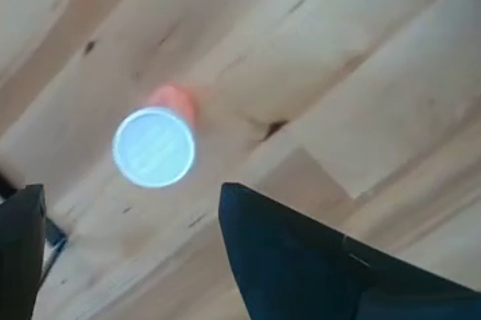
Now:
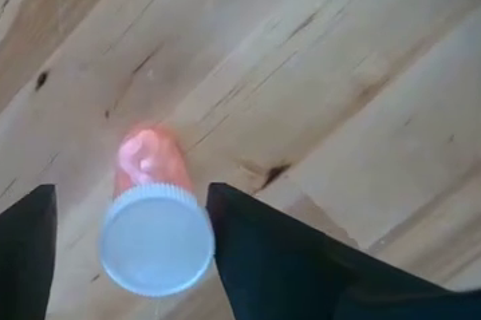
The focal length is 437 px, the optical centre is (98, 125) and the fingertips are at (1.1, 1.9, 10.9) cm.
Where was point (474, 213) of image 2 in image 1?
[454, 171]
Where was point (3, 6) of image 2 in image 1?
out of view
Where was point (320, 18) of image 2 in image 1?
out of view
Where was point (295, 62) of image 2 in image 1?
[291, 34]
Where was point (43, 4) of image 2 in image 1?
out of view
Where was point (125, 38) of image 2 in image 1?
[153, 15]
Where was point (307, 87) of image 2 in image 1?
[302, 56]
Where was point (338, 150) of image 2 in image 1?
[329, 110]
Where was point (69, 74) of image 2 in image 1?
[110, 43]
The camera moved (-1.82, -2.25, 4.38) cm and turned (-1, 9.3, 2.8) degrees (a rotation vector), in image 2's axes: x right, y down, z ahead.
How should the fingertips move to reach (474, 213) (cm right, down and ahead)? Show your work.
In image 1: (454, 171)
Lens distortion: small
With the camera's turn undone = (454, 171) rotated by (1, -9.3, -2.8) degrees = (350, 145)
Shift in x = 350 - 474 = -124 px
Pixels from centre = 350 - 98 = 252 px
Depth = (focal length * move right - pixels from centre * move ahead) / shift = (437 * (-1.82) - 252 * 4.38) / (-124) = (-795.34 - 1103.76) / (-124) = -1899.1 / (-124) = 15.3 cm
Right of the camera ≈ 13.4 cm
Down from the camera ≈ 3.1 cm
Offset = (right, down, depth) - fingertips = (13.4, 3.1, 15.3) - (1.1, 1.9, 10.9) = (12.3, 1.2, 4.4) cm
Would closing now pinch that exact spot? no
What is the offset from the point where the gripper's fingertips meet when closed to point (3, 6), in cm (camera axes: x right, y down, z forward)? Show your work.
In image 1: out of view, so can't triangulate
Depth by eye ≈ 14.8 cm
Right of the camera = (x - centre x) * depth / focal length = (3 - 98) * 14.8 / 437 = -3.2 cm
Down from the camera = (y - centre y) * depth / focal length = (6 - 125) * 14.8 / 437 = -4.0 cm
Offset = (right, down, depth) - fingertips = (-3.2, -4.0, 14.8) - (1.1, 1.9, 10.9) = (-4.3, -5.9, 3.9) cm
Would closing now pinch that exact spot? no
